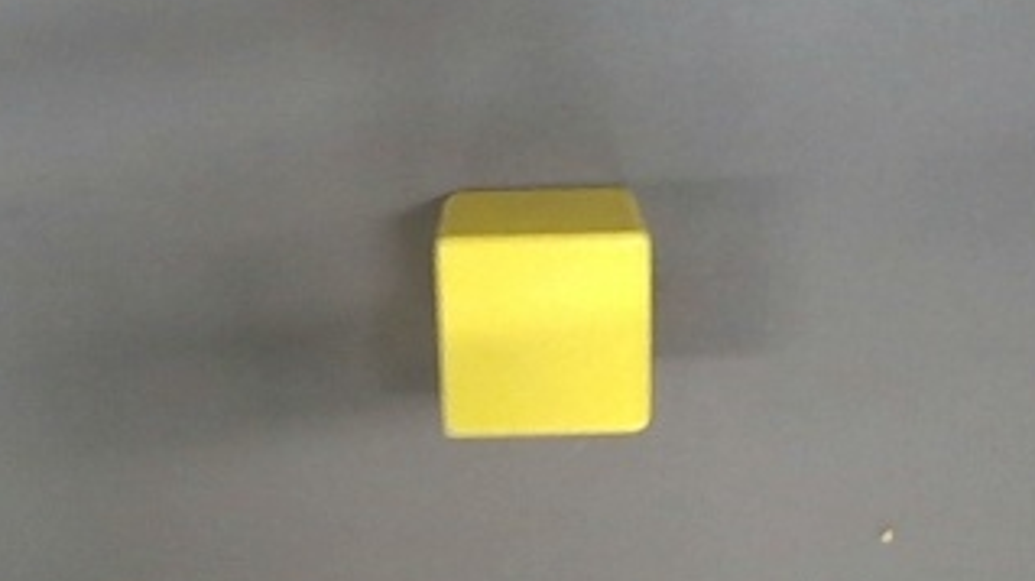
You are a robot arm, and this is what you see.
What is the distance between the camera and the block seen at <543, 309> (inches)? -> Estimated at 11.5in.
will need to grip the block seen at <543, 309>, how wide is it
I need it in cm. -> Approximately 5.1cm.
